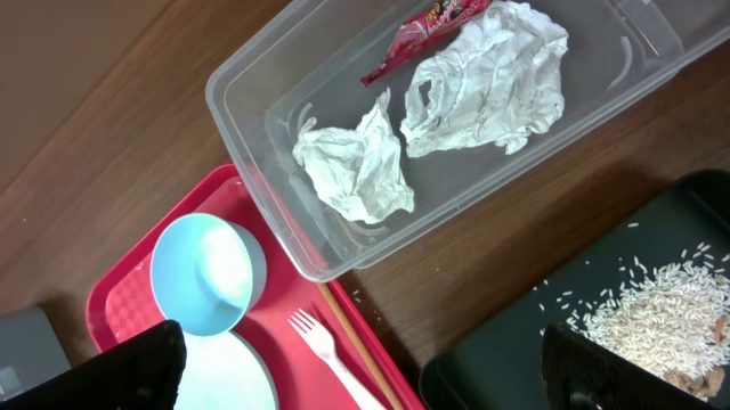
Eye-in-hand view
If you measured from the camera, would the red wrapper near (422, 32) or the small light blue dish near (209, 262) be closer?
the red wrapper
